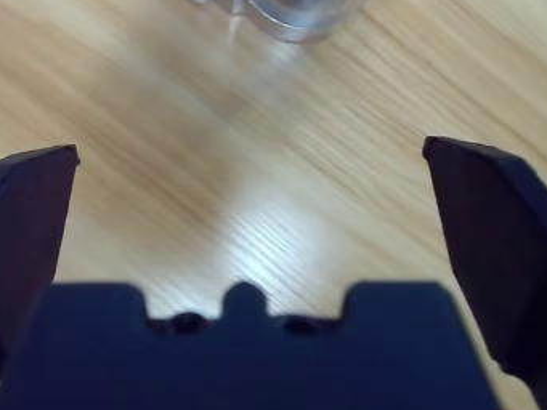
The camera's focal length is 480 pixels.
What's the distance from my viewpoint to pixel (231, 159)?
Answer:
approximately 26.3 centimeters
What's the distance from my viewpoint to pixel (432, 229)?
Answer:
approximately 28.2 centimeters
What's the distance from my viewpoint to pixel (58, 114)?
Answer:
approximately 24.8 centimeters
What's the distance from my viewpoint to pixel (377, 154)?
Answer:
approximately 27.2 centimeters
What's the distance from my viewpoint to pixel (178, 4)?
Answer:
approximately 24.8 centimeters
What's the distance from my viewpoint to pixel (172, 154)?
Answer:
approximately 25.8 centimeters
